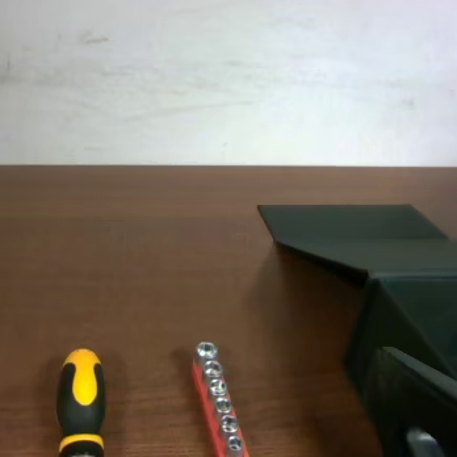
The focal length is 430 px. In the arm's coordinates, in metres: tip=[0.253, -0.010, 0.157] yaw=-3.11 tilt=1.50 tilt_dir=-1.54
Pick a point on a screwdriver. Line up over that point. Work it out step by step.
Screwdriver: pixel (82, 399)
Going straight down, the gripper lands: below the image
Offset right in the image: about -0.045 m
Offset up in the image: about 0.097 m
Image right, in the arm's axes = (cos(yaw), sin(yaw)) = (cos(-3.11), sin(-3.11)) = (-1.000, -0.032)
Image up, in the arm's axes = (-sin(yaw), cos(yaw)) = (0.032, -1.000)
Move = offset right * image right + offset up * image up = -0.045 * (-1.000, -0.032) + 0.097 * (0.032, -1.000) = (0.048, -0.096) m
Target = tip + move = (0.253, -0.010) + (0.048, -0.096) = (0.301, -0.106) m
Length of the move = sqrt(0.048^2 + (-0.096)^2) = 0.107 m
Lined up already (within 0.02 m)? 0.107 >= 0.02, so no
